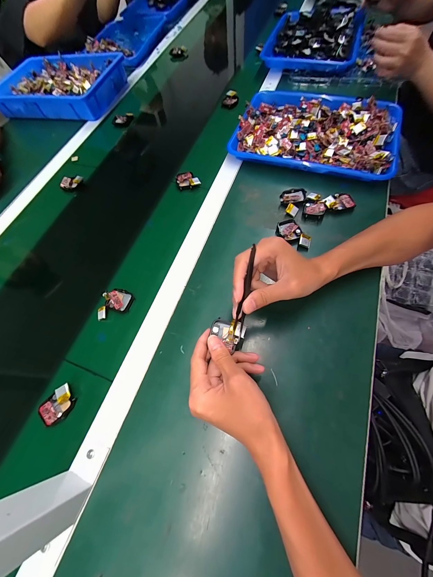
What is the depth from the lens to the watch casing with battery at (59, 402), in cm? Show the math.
Edge pixels: (71, 391), (42, 421)
Actual size across the line of sight: about 6.0 cm
Size in the image = sqrt((71 - 42)^2 + (421 - 391)^2) = 42 px
Focal length: about 230 px
Distance = focal length * actual size / size in the image = 230 * 6.0 / 42 = 32.9 cm
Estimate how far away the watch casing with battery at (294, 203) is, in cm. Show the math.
Edge pixels: (293, 188), (293, 218)
Actual size across the line of sight: about 5.9 cm
Size in the image = 218 - 188 = 30 px
Distance = focal length * actual size / size in the image = 230 * 5.9 / 30 = 45.2 cm
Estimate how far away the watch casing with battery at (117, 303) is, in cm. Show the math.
Edge pixels: (97, 312), (134, 298)
Actual size across the line of sight: about 6.6 cm
Size in the image = sqrt((134 - 97)^2 + (312 - 298)^2) = 40 px
Distance = focal length * actual size / size in the image = 230 * 6.6 / 40 = 38.0 cm
